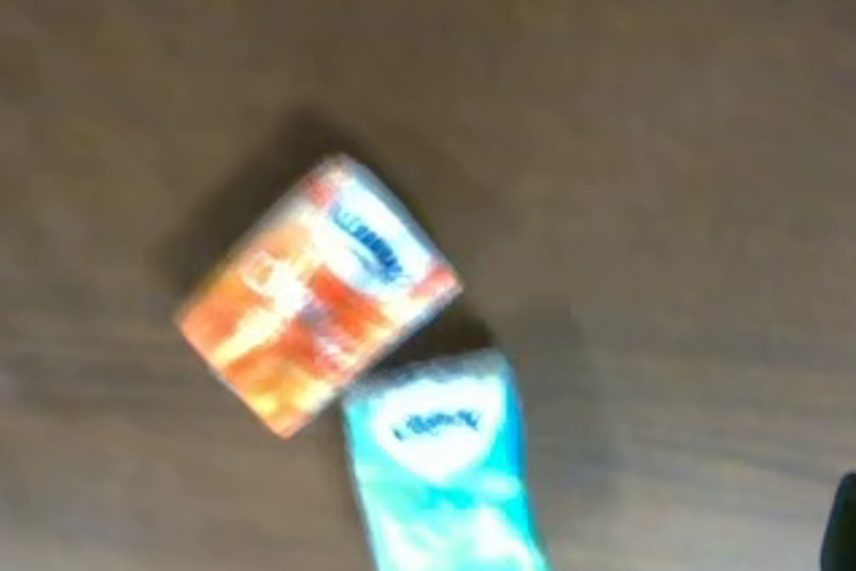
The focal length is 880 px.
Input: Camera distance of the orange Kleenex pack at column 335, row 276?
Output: The depth is 27.0 cm.
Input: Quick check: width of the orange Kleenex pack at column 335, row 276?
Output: roughly 5.4 cm
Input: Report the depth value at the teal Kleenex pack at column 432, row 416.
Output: 26.6 cm.
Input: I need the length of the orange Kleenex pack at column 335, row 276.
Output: 7.7 cm.
